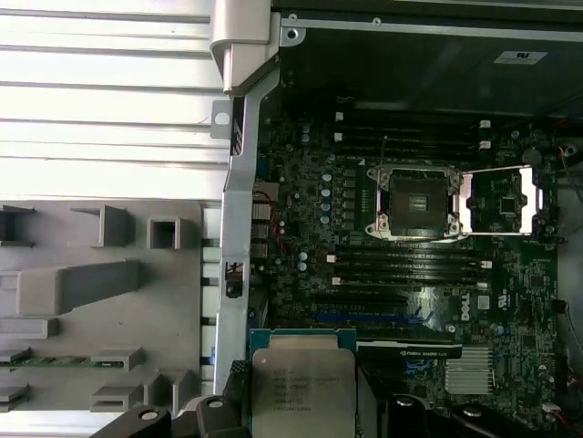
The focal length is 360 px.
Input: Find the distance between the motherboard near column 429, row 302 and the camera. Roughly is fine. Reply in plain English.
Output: The motherboard near column 429, row 302 sits about 0.35 meters away.
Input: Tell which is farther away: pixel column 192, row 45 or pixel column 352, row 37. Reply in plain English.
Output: Farther: pixel column 192, row 45
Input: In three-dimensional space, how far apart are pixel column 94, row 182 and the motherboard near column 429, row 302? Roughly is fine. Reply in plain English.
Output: About 0.36 meters.
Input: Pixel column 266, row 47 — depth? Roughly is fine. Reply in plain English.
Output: About 0.21 meters from the camera.
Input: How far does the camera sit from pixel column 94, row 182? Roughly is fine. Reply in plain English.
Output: 0.37 meters or so.
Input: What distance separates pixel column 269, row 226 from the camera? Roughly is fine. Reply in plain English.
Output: 0.34 meters.
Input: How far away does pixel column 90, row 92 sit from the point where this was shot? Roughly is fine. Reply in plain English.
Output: It's roughly 0.38 meters from the lens.
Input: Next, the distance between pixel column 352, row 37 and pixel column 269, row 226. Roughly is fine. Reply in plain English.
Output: The distance is about 0.18 meters.
